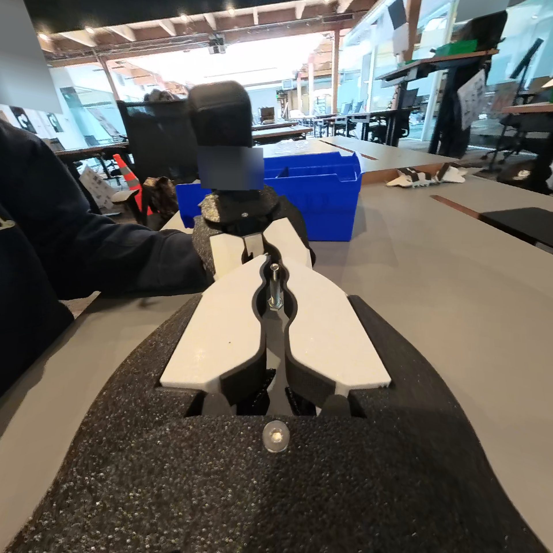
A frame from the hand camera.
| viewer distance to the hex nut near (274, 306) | 6 inches |
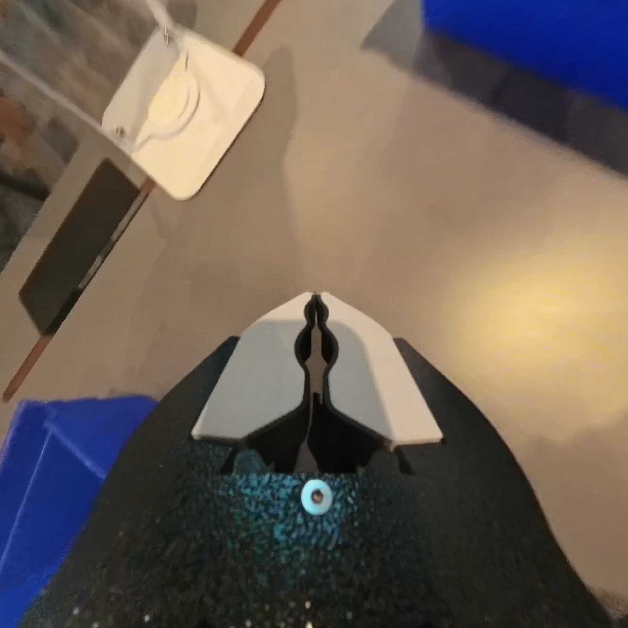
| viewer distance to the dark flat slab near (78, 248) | 14 inches |
